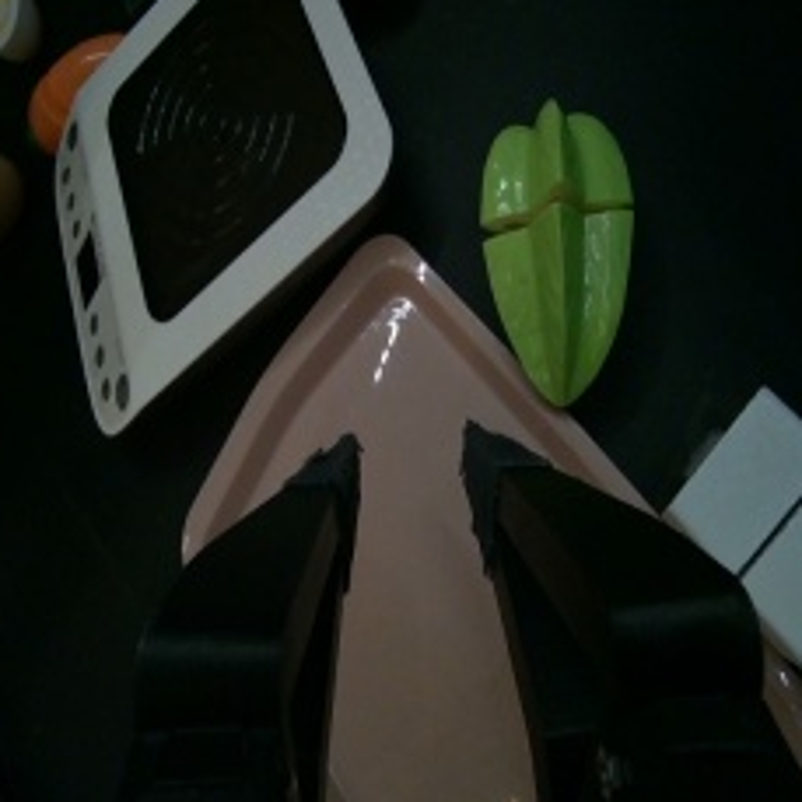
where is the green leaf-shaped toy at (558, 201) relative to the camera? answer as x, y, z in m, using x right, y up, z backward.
[0.056, 0.046, -0.178]
